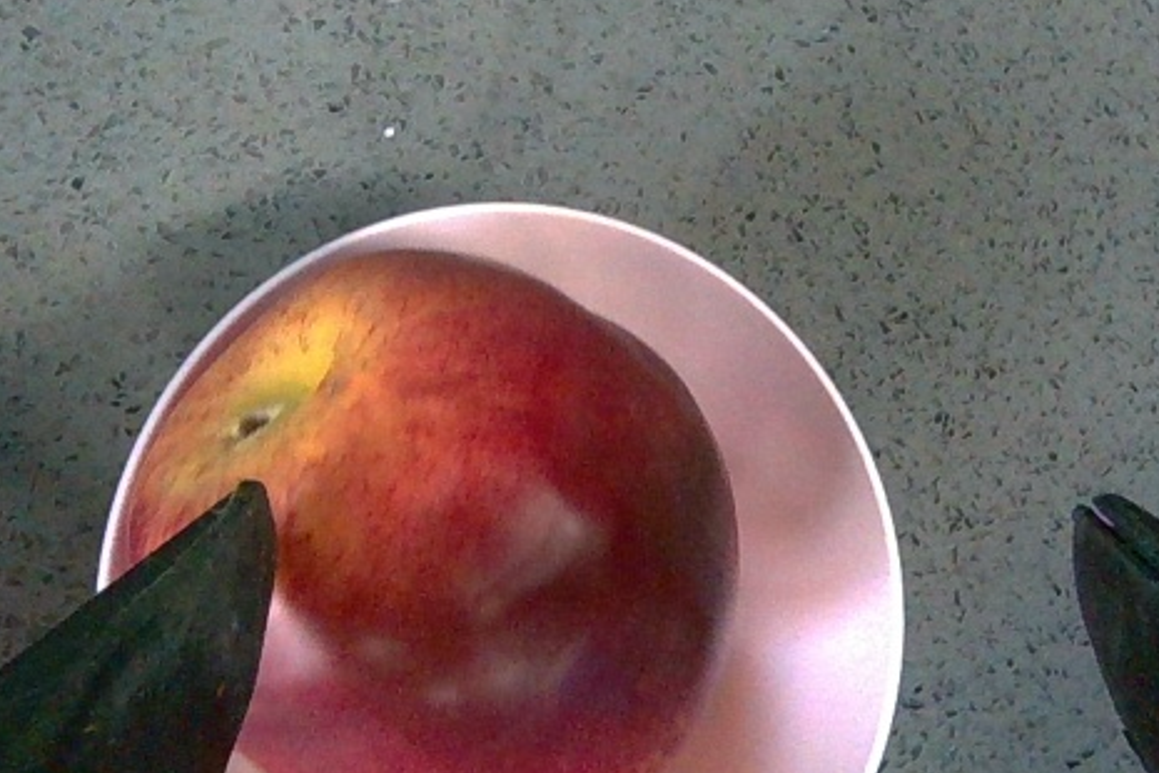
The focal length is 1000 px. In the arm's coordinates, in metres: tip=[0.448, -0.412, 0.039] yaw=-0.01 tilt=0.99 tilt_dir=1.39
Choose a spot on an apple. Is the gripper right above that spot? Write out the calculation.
Apple: pixel (494, 482)
Going straight down, the gripper lands at: (634, 543)
Offset right in the image ≈ -0.016 m
Offset up in the image ≈ 0.005 m
Image right, in the arm's axes = (cos(yaw), sin(yaw)) = (cos(-0.01), sin(-0.01)) = (1.000, -0.010)
Image up, in the arm's axes = (-sin(yaw), cos(yaw)) = (0.010, 1.000)
Move = offset right × image right + offset up × image up = -0.016 × (1.000, -0.010) + 0.005 × (0.010, 1.000) = (-0.016, 0.005) m
New position = tip + move = (0.448, -0.412) + (-0.016, 0.005) = (0.432, -0.407) m
Length of the move = √((-0.016)² + 0.005²) = 0.017 m
Lined up (within 0.02 m)? 0.017 < 0.02, so yes
